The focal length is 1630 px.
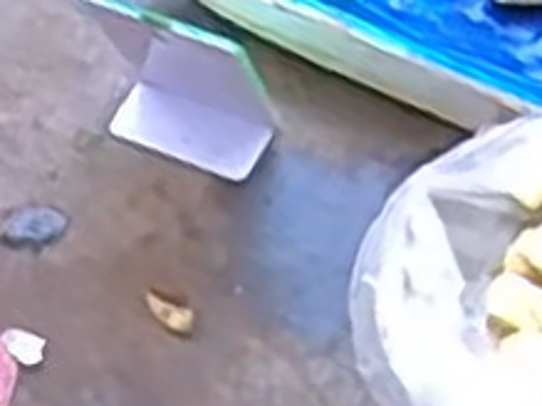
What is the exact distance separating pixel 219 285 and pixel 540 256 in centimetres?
38.0

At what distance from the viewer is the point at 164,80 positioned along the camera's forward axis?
1181 mm

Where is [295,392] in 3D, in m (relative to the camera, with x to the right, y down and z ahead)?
(0.015, 0.119, 1.036)

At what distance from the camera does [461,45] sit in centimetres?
116.6

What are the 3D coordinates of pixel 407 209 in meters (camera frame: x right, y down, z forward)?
(0.057, 0.002, 0.688)

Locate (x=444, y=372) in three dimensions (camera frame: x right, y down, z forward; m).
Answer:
(0.069, 0.067, 0.656)

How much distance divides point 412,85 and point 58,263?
27.6cm

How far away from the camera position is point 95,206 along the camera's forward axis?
1.123 m

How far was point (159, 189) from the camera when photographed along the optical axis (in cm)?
113.5

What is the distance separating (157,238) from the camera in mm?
1106

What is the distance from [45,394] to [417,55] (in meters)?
0.351

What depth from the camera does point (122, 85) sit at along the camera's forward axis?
3.883 ft

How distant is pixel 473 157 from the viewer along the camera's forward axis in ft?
2.370

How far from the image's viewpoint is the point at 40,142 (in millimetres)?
1162

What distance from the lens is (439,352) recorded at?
2.165ft
